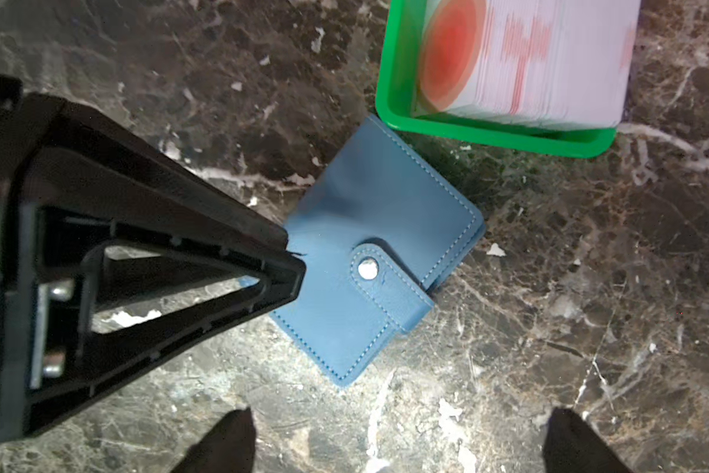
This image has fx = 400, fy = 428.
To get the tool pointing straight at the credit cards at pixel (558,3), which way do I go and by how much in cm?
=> 6.1 centimetres right; 8.3 centimetres up
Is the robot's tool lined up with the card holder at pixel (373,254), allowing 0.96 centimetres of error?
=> no
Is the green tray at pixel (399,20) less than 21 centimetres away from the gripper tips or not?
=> yes
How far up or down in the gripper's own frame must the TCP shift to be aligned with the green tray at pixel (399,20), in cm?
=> 7.7 centimetres up
